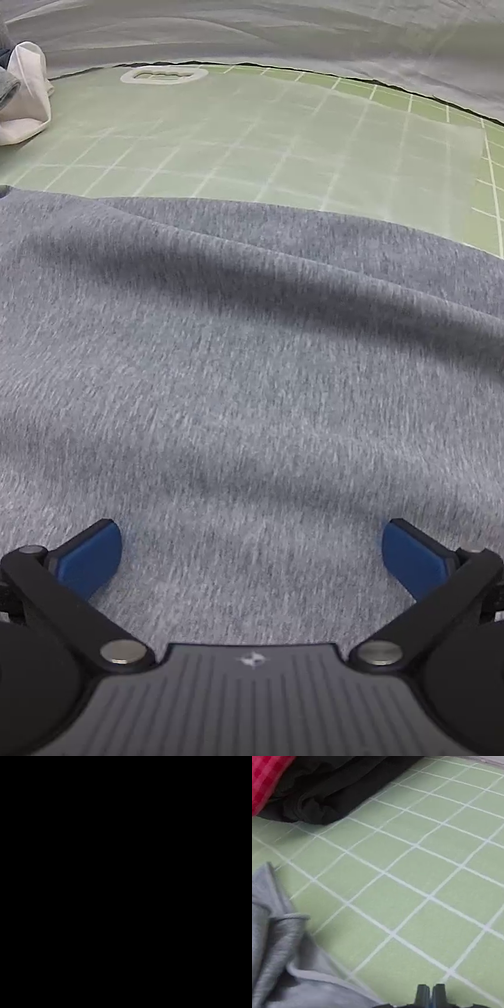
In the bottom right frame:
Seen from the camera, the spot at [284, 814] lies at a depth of 32.5 centimetres.
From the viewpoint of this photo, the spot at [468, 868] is 22.7 centimetres away.
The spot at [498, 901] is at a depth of 19.9 centimetres.
